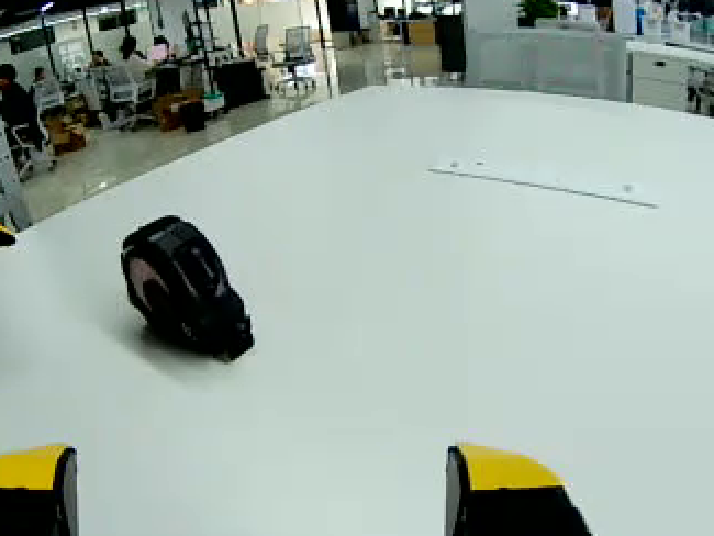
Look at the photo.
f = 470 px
In camera coordinates, the spot at x=45, y=365 has a depth of 0.29 m.
In camera coordinates, the spot at x=7, y=251 has a depth of 0.48 m.
In camera coordinates, the spot at x=440, y=71 has a depth of 5.33 m.
In camera coordinates, the spot at x=165, y=367 has a depth of 0.29 m.
In camera coordinates, the spot at x=291, y=14 has a depth of 5.09 m.
